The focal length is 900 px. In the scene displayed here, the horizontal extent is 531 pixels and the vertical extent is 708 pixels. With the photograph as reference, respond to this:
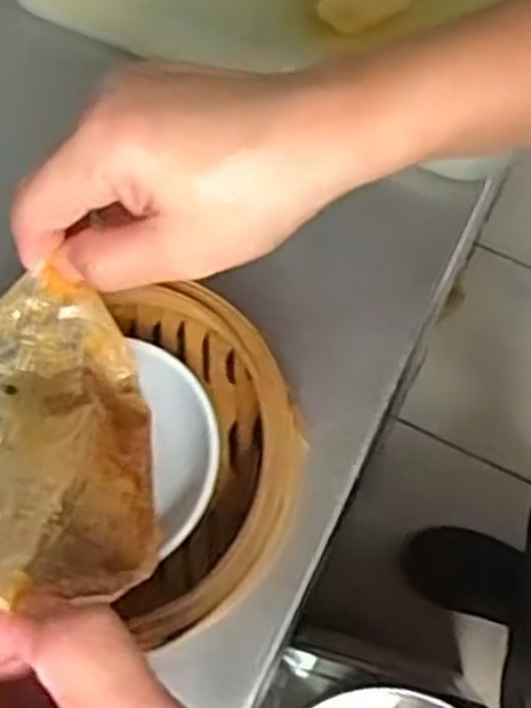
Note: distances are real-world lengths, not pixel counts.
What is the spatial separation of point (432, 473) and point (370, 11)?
91.4 centimetres

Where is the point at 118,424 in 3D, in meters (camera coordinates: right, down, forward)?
(-0.059, 0.027, 0.374)

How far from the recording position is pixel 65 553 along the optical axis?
318mm

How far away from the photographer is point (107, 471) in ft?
1.15

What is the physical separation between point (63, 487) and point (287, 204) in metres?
0.13

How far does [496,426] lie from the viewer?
4.322ft

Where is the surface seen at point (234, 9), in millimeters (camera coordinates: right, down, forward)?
(-18, -200, 503)

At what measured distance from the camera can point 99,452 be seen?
1.158 ft

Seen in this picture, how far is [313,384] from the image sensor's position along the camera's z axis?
19.17 inches

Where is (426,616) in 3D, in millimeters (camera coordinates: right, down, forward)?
(225, 357, 1270)

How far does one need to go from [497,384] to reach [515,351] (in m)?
0.06

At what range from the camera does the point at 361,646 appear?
1.26m

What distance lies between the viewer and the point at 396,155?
0.32 m

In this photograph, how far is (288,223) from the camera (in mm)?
329

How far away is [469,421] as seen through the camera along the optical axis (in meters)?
1.32

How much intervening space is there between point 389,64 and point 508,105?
47 millimetres

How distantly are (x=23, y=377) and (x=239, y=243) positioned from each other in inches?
4.64

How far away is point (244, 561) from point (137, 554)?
0.231ft
